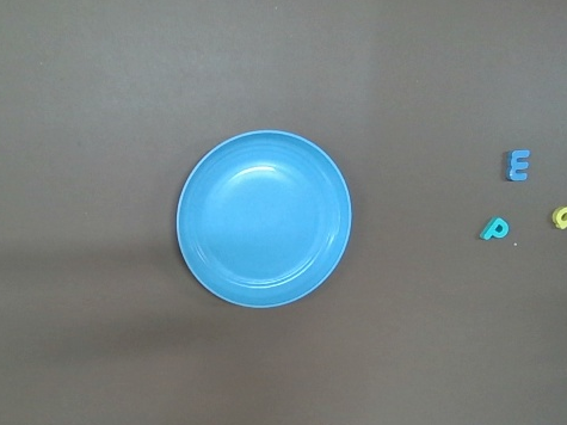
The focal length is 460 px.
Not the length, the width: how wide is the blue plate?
Close to 19.8 centimeters.
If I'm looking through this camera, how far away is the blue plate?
52.7 centimeters, roughly.
